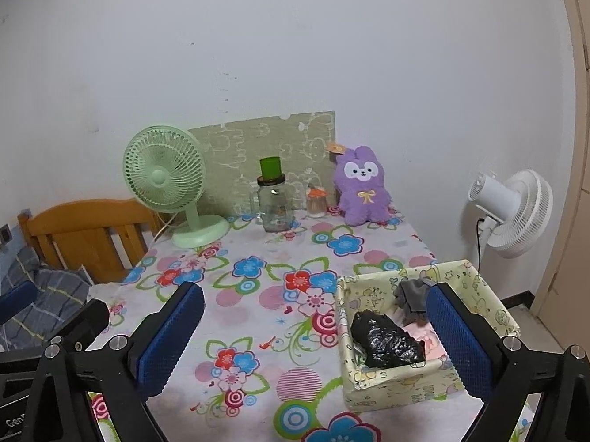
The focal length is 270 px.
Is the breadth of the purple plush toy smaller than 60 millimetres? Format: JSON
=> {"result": false}
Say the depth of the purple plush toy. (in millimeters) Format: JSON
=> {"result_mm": 697}
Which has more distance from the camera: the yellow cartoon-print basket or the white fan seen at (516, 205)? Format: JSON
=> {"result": "white fan"}
